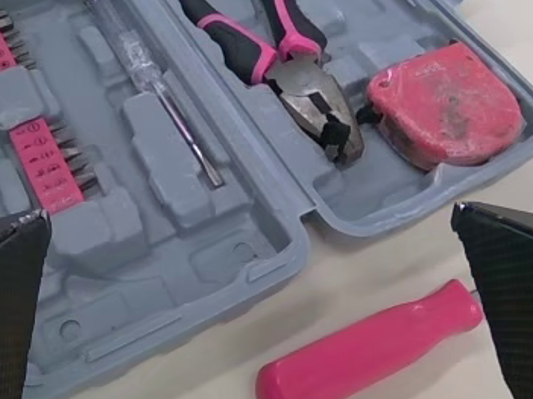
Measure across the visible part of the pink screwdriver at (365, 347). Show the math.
True size ≈ 1.9 cm
Edges: (354, 324), (381, 378)
Apparent size = √((381 − 354)² + (378 − 324)²) = 60 px
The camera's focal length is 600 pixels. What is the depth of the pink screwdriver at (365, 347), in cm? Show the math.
Distance = focal length × true size / apparent size = 600 × 1.9 / 60 = 19.0 cm
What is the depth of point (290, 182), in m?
0.24
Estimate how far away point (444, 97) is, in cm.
25.3
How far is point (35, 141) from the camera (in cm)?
24.3
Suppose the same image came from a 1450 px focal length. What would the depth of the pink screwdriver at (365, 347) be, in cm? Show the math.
Distance = focal length × true size / apparent size = 1450 × 1.9 / 60 = 45.9 cm
